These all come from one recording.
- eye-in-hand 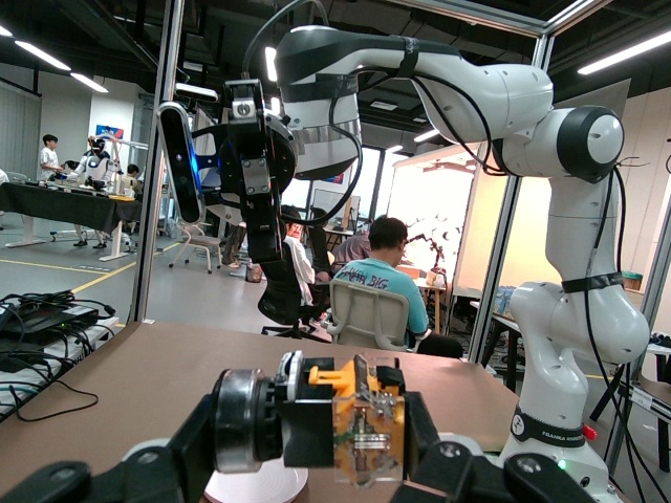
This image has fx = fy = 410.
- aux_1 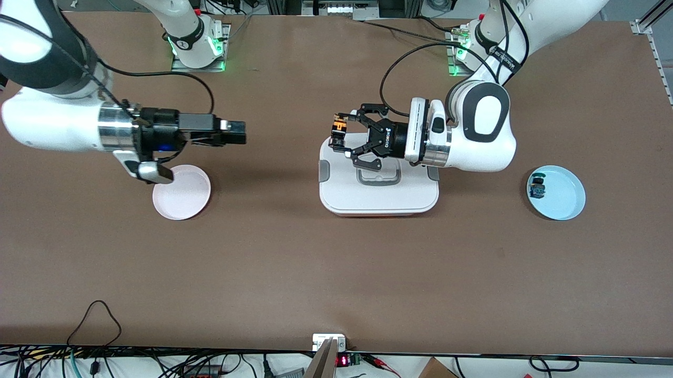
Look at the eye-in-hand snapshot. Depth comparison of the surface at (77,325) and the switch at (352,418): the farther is the surface at (77,325).
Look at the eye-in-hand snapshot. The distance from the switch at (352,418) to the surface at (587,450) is 842 millimetres.
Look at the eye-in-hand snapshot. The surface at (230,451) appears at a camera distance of 127 millimetres.
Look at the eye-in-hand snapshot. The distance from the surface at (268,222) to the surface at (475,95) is 352 millimetres.
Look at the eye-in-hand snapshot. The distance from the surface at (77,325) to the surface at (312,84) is 1119 millimetres.
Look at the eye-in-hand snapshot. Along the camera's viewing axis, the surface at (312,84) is 491 millimetres out.
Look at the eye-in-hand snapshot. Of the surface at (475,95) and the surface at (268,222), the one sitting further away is the surface at (475,95).
